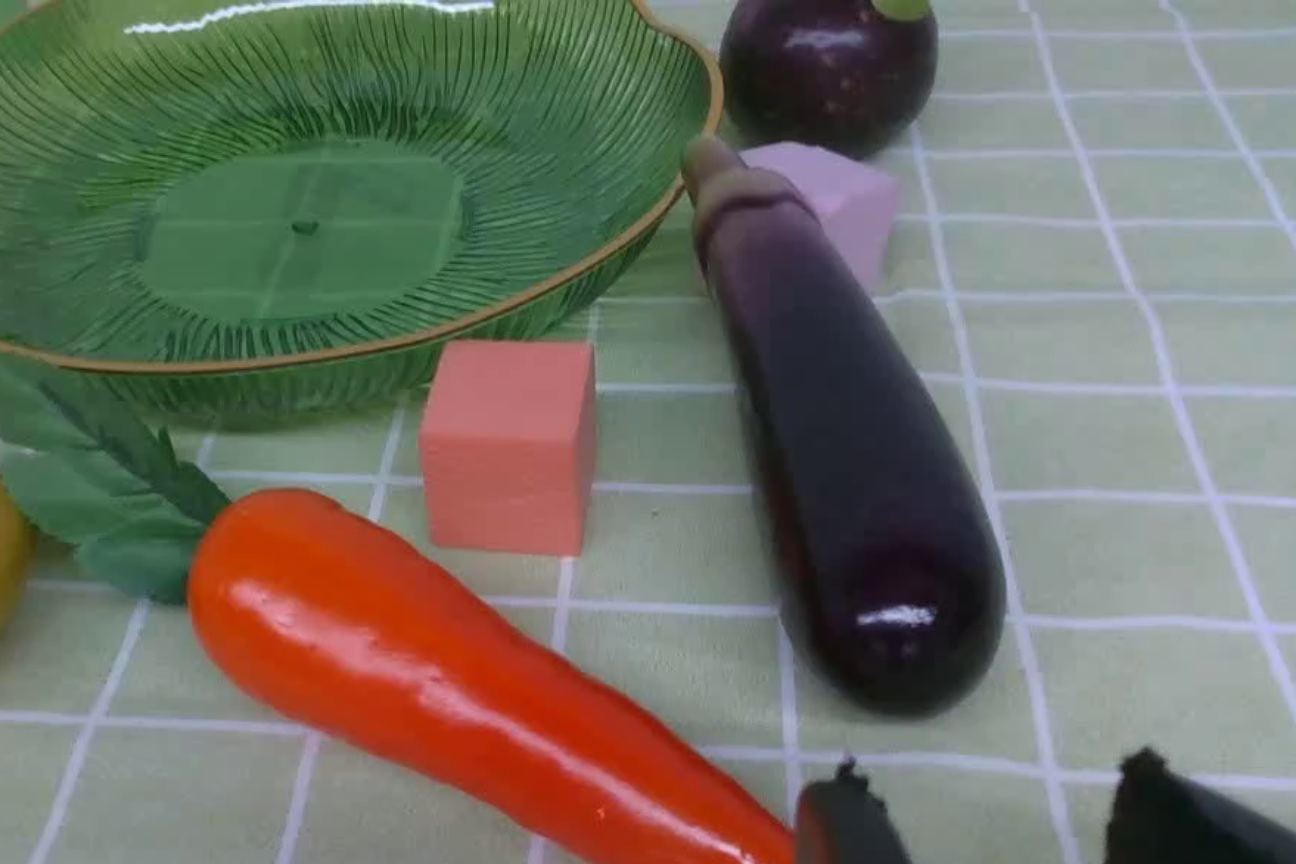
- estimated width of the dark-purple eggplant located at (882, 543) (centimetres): 3.8
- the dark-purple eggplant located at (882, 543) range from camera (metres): 0.248
